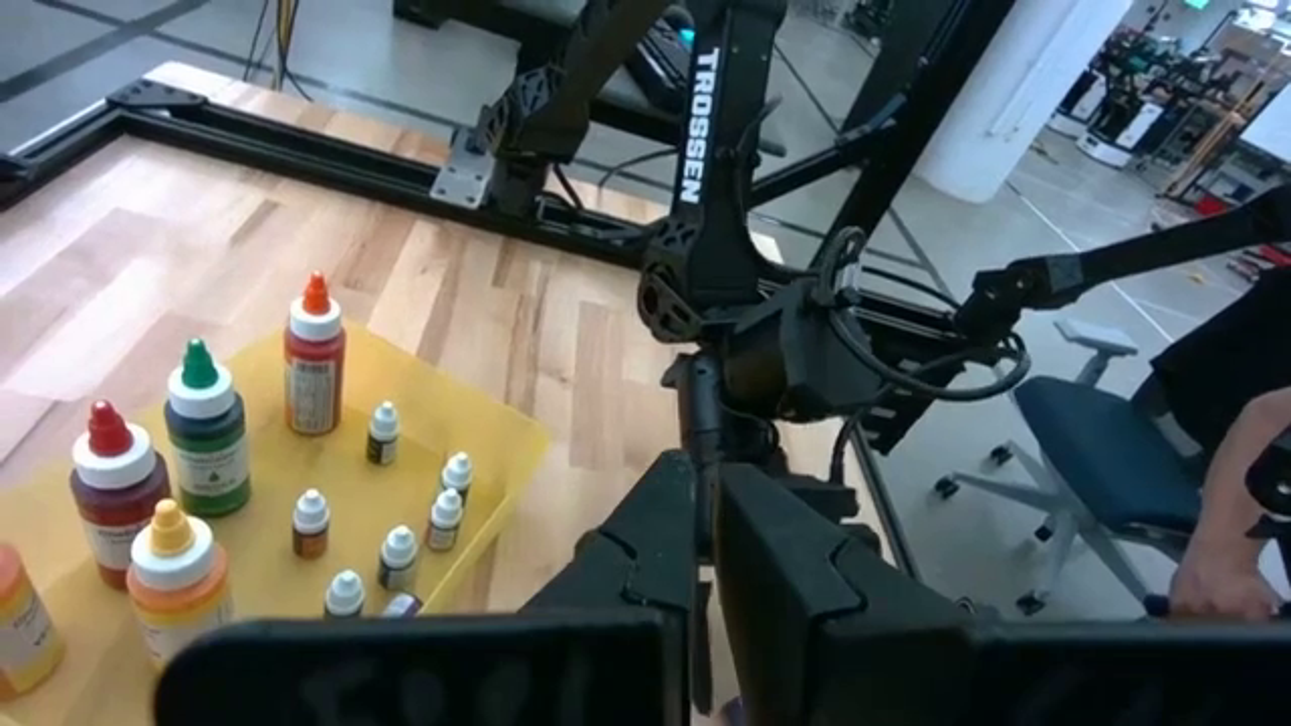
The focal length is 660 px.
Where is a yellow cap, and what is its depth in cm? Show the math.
Pixel: (172, 531)
Opposite edges: (171, 499), (171, 555)
Span in the image = 555 - 499 = 56 px
Physical span ≈ 2.3 cm
Distance = focal length × physical span / span in the image = 660 × 2.3 / 56 = 27.1 cm
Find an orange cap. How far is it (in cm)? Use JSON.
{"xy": [315, 305], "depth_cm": 38.2}
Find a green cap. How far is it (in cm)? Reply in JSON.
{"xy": [198, 376], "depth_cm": 31.7}
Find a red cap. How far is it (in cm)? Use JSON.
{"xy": [109, 434], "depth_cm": 27.8}
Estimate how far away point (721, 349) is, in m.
0.41
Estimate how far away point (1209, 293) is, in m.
4.29
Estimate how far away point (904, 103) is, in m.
0.63
